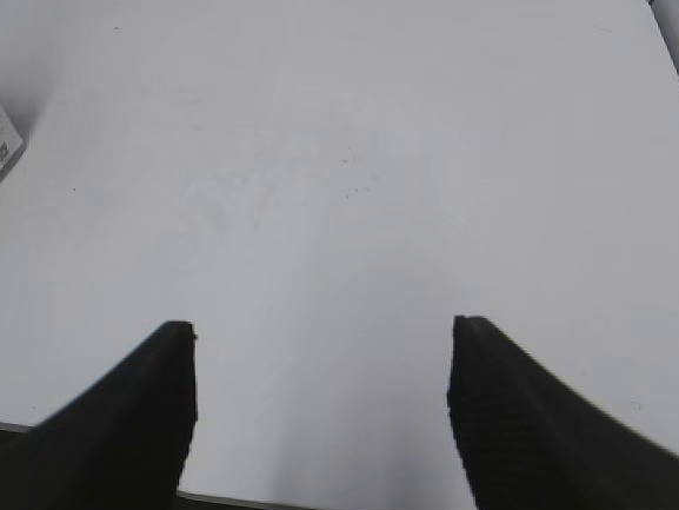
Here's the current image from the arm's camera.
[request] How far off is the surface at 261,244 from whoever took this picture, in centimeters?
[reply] 42.2 cm
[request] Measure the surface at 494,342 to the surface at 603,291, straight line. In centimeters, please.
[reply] 35.0 cm
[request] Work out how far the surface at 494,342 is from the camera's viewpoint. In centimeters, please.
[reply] 10.6 cm
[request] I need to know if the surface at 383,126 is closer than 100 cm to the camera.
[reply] Yes
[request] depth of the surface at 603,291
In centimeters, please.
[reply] 41.8 cm
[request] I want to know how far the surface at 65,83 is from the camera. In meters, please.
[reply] 0.510 m
